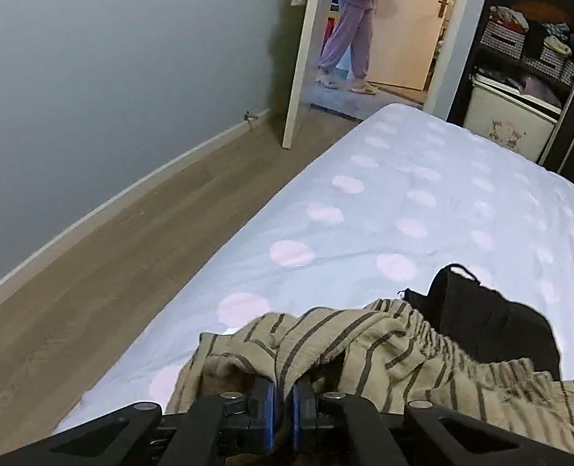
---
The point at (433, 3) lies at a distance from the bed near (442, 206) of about 2642 mm.
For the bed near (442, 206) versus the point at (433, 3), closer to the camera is the bed near (442, 206).
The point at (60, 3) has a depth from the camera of 802 mm.
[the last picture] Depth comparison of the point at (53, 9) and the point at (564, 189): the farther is the point at (564, 189).
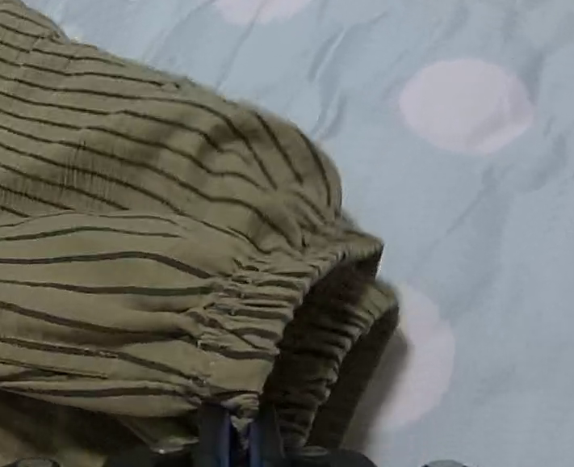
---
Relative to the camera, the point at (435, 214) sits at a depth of 284 mm.
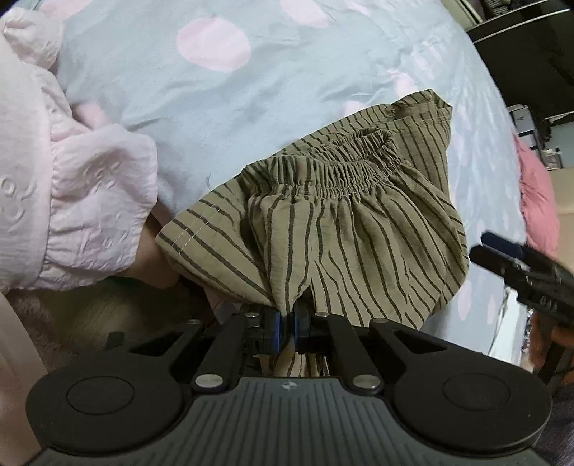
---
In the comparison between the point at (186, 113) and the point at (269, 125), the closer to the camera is the point at (186, 113).
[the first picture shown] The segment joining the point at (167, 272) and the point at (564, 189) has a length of 1422 mm.
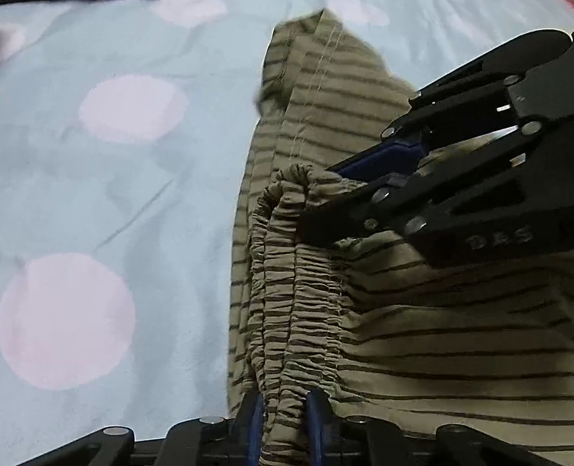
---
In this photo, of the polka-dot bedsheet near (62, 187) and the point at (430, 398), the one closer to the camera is the point at (430, 398).
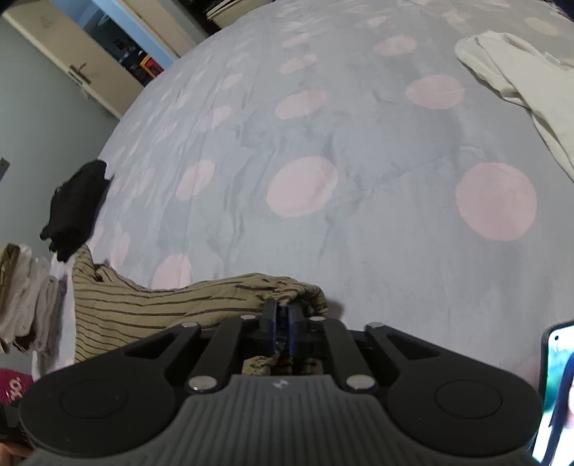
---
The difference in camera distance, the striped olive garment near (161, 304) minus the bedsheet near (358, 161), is -42 mm.
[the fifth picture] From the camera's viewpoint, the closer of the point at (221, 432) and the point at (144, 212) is the point at (221, 432).
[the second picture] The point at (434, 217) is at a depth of 282 mm.
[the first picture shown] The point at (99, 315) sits 1034 mm from the camera.
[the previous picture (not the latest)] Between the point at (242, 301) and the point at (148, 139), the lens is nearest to the point at (242, 301).
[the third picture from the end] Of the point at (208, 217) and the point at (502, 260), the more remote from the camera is the point at (502, 260).
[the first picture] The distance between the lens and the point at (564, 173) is 1997 mm.
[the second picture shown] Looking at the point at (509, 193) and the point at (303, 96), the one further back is the point at (303, 96).
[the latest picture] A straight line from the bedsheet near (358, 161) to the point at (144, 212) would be 341 mm long.
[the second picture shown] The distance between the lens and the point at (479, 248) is 267 mm.
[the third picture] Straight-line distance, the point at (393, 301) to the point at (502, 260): 116 mm.
